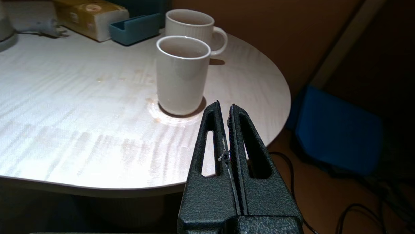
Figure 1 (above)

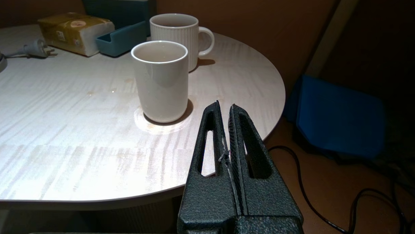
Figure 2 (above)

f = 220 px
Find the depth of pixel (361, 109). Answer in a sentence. It's roughly 71.7 cm from the lens.
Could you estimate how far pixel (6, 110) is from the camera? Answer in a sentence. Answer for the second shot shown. The depth is 34.1 cm.
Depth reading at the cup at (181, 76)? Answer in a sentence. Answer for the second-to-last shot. It's about 27.7 cm away.
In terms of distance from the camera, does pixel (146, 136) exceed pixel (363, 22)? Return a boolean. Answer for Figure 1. false
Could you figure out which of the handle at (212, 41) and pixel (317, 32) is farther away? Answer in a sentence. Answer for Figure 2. Pixel (317, 32) is farther.
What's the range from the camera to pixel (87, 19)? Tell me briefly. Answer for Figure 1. 47.0 cm from the camera.
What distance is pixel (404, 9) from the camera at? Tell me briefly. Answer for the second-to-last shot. 58.1 cm.
